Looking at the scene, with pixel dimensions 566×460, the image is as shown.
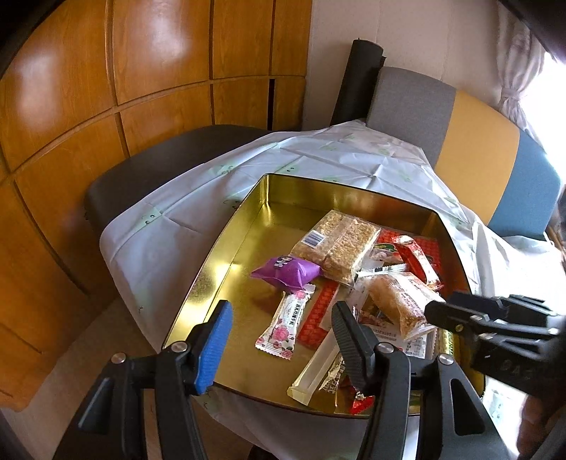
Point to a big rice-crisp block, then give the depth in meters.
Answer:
(336,244), 0.242 meters

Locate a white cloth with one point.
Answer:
(177, 219)

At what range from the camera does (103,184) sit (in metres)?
0.41

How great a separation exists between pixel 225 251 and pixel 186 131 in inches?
26.82

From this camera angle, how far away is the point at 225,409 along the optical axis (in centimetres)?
14.2

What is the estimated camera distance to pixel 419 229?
0.29 meters

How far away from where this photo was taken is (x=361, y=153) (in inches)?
18.78

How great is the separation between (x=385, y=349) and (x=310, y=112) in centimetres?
146.6

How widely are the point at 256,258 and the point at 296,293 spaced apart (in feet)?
0.24

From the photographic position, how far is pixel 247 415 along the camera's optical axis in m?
0.14

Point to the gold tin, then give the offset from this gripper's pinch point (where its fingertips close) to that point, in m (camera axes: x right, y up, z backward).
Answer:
(283, 188), offset (0.004, 0.121, -0.181)

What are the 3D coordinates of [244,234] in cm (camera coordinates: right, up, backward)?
(-4.6, 1.7, -27.4)

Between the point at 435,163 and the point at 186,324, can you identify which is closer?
the point at 186,324

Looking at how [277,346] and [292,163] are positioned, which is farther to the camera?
[292,163]

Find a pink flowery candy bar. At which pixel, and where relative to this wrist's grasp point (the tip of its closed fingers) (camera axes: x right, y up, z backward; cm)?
[285,324], offset (0.4, -3.4, -5.5)

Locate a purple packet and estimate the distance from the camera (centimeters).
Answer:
(288, 271), 19.6 centimeters

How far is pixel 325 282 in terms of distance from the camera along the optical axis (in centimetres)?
22.9

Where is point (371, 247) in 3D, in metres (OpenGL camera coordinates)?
(0.106, -0.001, -0.241)

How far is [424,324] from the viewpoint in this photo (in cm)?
13.4

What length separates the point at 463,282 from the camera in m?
0.18

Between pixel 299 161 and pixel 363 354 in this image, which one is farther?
pixel 299 161

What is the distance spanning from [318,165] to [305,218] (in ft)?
0.60
